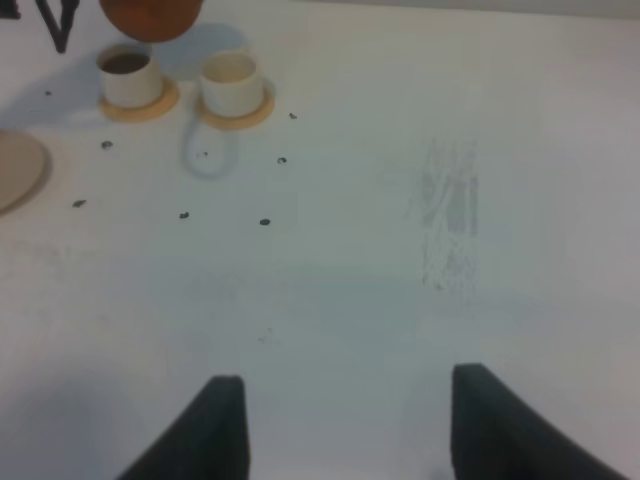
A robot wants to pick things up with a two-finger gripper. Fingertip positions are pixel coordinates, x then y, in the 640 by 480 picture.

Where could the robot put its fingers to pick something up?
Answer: [[191, 95], [274, 94]]

